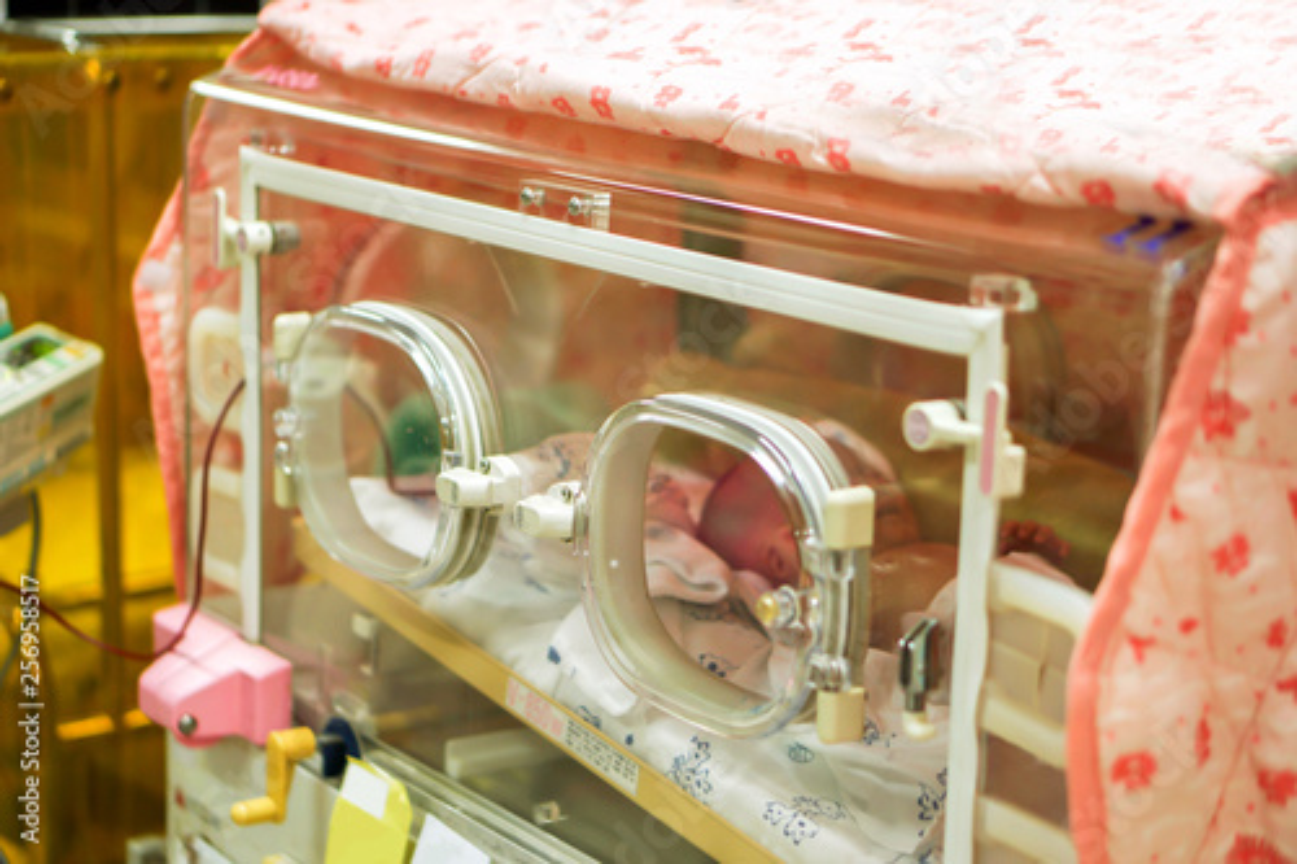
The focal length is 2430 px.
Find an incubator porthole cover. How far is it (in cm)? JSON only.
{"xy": [636, 605], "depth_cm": 143.7}
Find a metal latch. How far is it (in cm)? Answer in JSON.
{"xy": [919, 678], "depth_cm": 122.4}
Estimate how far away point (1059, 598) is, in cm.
117.5
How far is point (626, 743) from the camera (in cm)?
143.1
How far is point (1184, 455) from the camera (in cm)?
112.8
